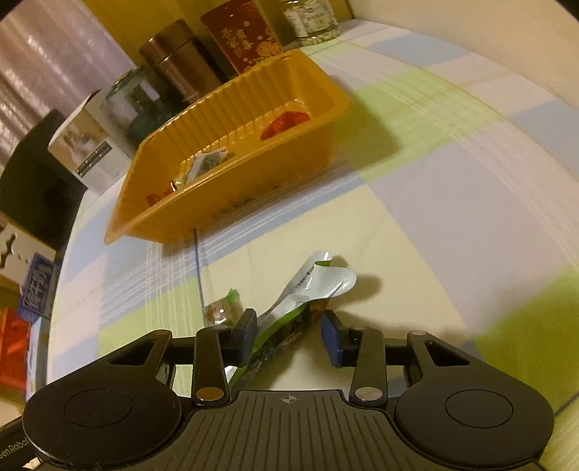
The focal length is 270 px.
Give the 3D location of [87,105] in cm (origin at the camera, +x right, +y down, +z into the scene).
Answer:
(-39.5, -28.3, 35.9)

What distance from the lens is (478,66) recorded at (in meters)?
0.24

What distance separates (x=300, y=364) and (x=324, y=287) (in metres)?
0.06

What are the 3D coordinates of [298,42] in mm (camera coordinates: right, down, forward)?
(18, -476, 488)

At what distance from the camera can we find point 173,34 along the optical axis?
34.8 centimetres

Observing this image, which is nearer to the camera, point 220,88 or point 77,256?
point 220,88

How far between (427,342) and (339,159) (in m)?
0.20

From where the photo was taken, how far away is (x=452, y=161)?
0.629ft

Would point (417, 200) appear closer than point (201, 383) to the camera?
No

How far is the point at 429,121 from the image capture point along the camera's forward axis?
8.78 inches

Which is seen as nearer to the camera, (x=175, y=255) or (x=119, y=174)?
(x=175, y=255)

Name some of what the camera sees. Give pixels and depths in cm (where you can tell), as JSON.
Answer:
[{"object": "orange tray", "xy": [326, 138], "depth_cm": 20.8}, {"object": "long green snack packet", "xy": [290, 322]}, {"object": "small green wrapped candy", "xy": [223, 312], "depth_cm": 20.0}]

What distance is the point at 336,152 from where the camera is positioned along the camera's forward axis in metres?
0.25

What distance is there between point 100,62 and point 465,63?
5.053 feet

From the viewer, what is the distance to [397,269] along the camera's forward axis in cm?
17.1

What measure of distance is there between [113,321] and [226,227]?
0.19m

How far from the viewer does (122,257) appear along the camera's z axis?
330mm

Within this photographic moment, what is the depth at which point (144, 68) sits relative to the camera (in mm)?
393
